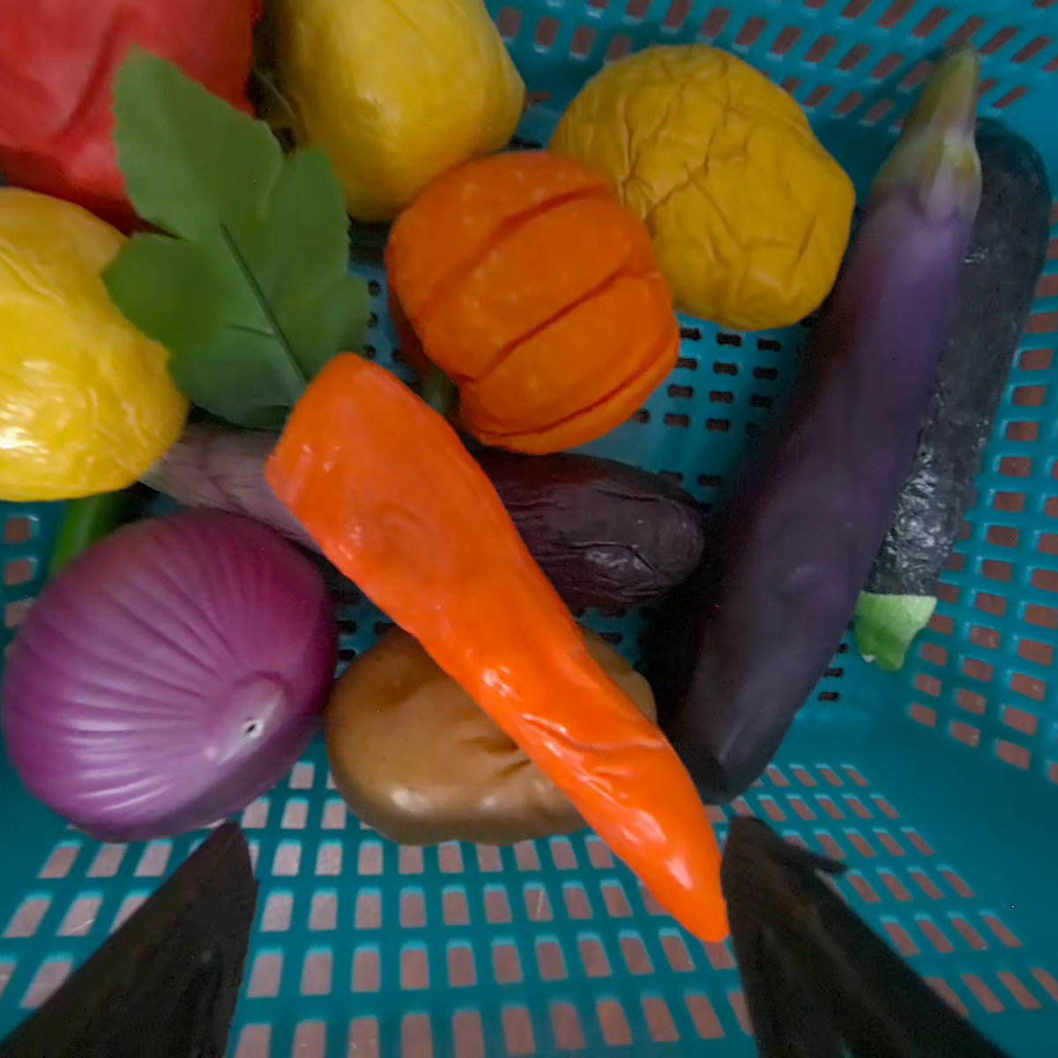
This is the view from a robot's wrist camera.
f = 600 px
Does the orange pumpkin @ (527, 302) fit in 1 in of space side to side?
No
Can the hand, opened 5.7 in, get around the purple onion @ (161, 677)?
Yes
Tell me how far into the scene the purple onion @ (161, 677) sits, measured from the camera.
5.0 in
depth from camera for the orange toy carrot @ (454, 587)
4.4 in
